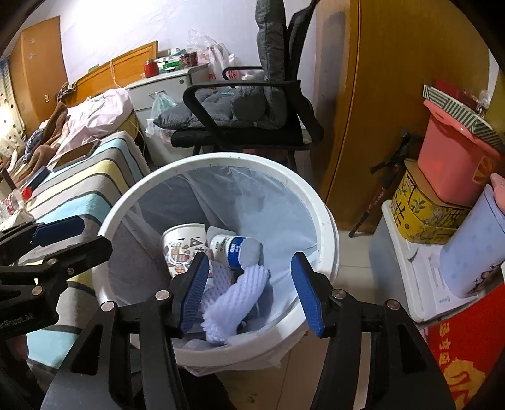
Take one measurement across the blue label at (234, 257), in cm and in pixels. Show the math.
Real size ≈ 4.2 cm
Edge pixels: (233, 269), (237, 236)
Size in the image = sqrt((237 - 233)^2 + (269 - 236)^2) = 33 px
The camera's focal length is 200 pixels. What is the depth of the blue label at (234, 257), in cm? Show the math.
Distance = focal length * real size / size in the image = 200 * 4.2 / 33 = 25.5 cm
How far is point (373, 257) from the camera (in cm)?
60.8
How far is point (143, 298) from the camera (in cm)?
17.6
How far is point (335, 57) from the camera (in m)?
0.409
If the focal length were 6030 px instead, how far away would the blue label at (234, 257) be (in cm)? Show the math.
Distance = focal length * real size / size in the image = 6030 * 4.2 / 33 = 767.5 cm
